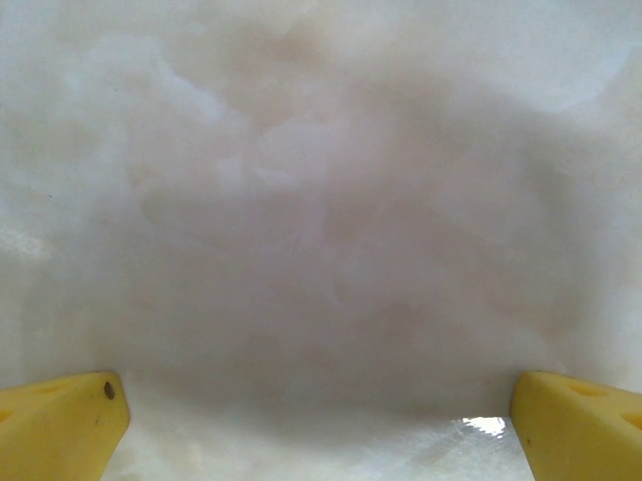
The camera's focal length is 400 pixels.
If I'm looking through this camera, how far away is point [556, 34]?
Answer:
About 0.073 m.
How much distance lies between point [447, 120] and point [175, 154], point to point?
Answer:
About 0.053 m.
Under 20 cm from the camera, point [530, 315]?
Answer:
Yes.
